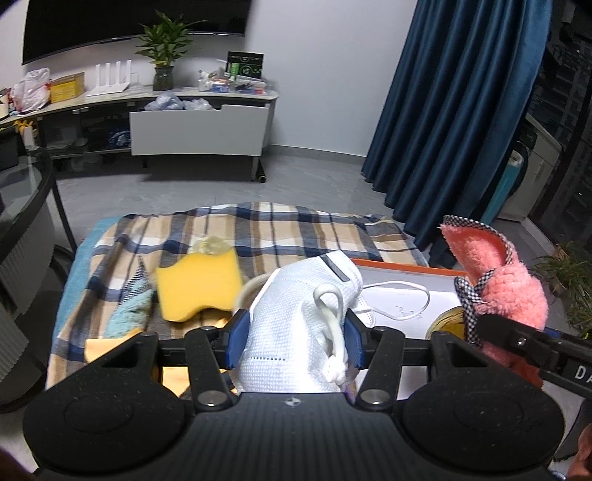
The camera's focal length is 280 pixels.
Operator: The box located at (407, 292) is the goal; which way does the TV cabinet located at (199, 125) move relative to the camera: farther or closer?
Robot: Closer
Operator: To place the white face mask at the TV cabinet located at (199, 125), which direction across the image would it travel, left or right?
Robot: Left
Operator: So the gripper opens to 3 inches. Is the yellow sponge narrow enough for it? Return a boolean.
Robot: True
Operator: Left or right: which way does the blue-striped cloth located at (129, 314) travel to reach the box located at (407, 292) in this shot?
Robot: Right
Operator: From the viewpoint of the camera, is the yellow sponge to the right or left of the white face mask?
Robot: Left
